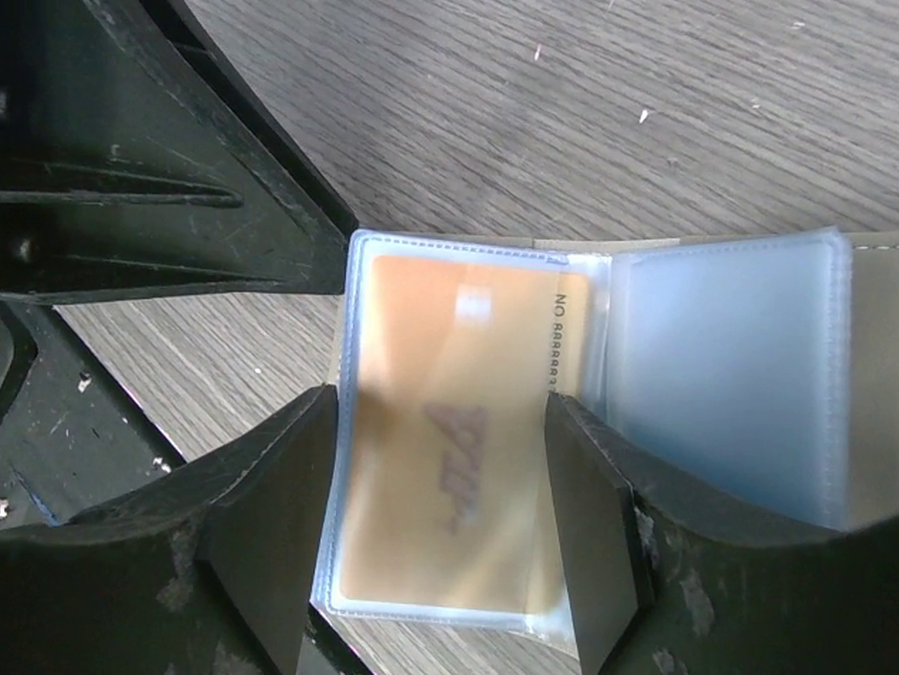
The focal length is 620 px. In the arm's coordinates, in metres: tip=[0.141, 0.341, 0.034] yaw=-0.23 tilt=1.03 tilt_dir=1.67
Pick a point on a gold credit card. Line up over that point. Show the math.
Gold credit card: at (472, 328)
Spot straight below the gripper: (437, 406)
Gap right in the picture ≈ 0.008 m
Gap up in the picture ≈ 0.019 m
Picture right, in the arm's axes = (cos(yaw), sin(yaw)) = (cos(-0.23), sin(-0.23)) = (0.974, -0.228)
Picture up, in the arm's axes = (-sin(yaw), cos(yaw)) = (0.228, 0.974)
Move = gap right × picture right + gap up × picture up = 0.008 × (0.974, -0.228) + 0.019 × (0.228, 0.974) = (0.012, 0.017) m
Target = tip + move = (0.141, 0.341) + (0.012, 0.017) = (0.153, 0.358) m
Length of the move = √(0.012² + 0.017²) = 0.021 m
Already lined up (within 0.02 m)? 0.021 ≥ 0.02, so no
